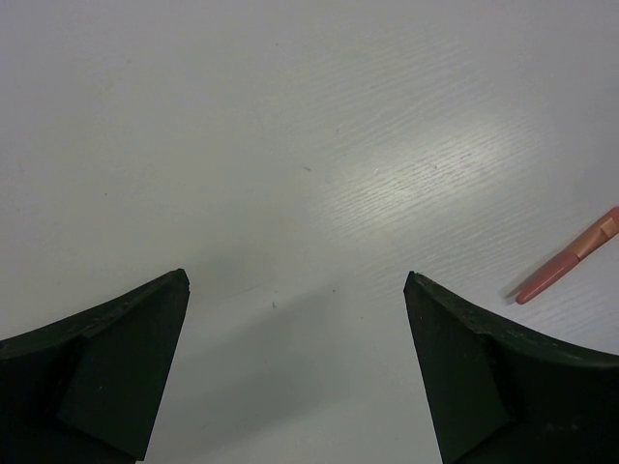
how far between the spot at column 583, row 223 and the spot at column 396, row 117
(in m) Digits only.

0.150

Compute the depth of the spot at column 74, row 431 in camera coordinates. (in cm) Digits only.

7.9

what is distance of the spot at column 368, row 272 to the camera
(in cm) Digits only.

25.5

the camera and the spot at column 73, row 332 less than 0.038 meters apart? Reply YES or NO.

NO

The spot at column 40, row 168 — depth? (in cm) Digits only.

24.9

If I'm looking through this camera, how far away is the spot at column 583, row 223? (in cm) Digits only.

26.1

